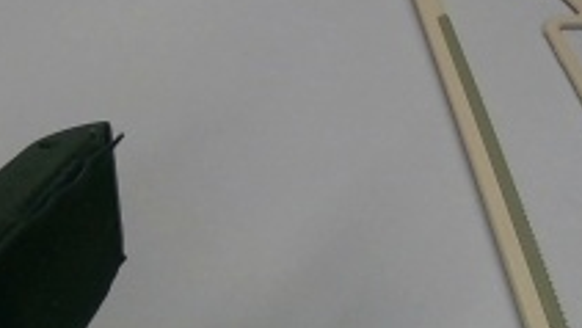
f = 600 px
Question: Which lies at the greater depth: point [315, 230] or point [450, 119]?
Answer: point [450, 119]

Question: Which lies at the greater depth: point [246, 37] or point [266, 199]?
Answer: point [246, 37]

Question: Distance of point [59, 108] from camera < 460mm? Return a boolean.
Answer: true

